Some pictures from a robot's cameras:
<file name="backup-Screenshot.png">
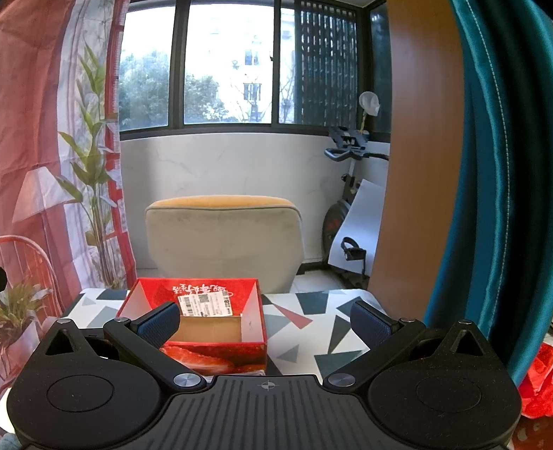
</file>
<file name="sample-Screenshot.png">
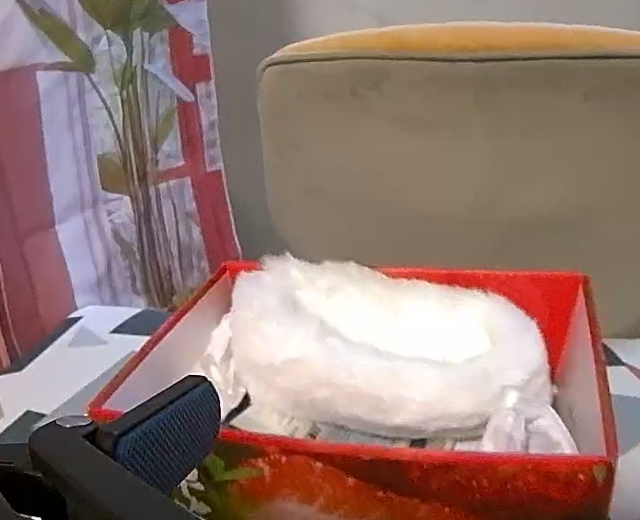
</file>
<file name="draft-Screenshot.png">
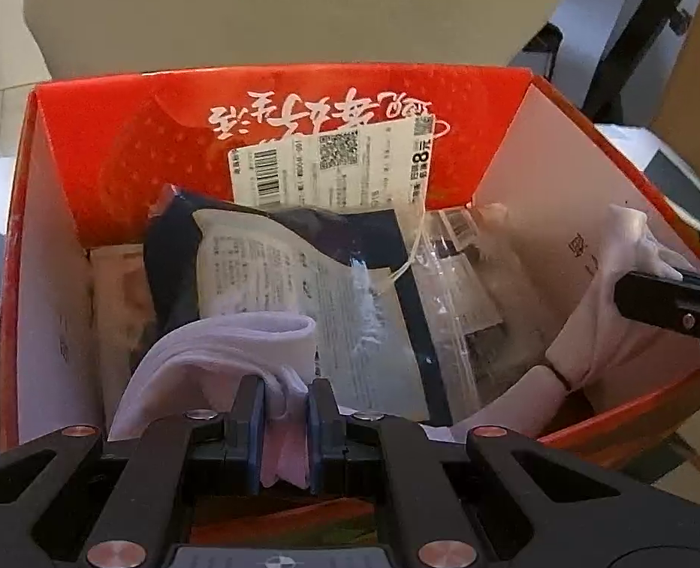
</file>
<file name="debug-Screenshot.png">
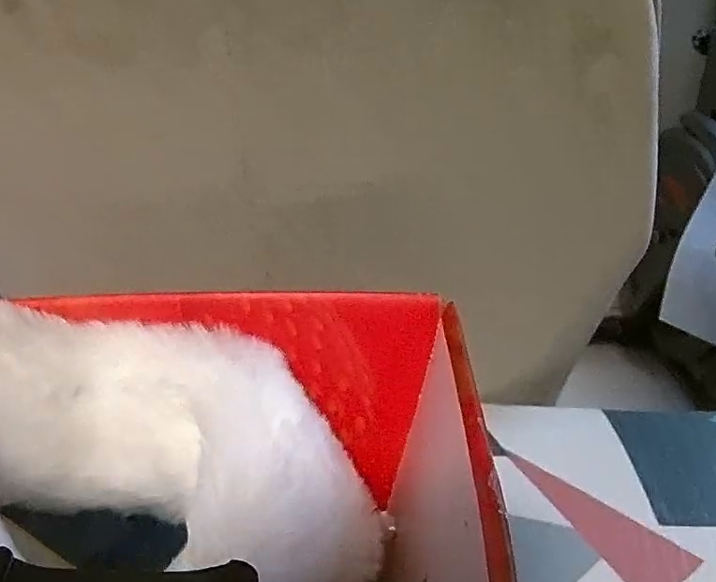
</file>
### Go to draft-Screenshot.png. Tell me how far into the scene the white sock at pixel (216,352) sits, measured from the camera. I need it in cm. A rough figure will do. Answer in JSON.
{"value_cm": 14}

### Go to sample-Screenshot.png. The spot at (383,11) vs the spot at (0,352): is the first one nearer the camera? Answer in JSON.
{"value": false}

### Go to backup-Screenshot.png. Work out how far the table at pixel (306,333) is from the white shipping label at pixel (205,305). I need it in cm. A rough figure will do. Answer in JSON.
{"value_cm": 27}

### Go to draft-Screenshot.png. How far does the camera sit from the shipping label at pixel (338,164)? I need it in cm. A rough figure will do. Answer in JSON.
{"value_cm": 34}

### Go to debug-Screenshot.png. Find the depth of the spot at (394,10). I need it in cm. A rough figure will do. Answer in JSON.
{"value_cm": 30}

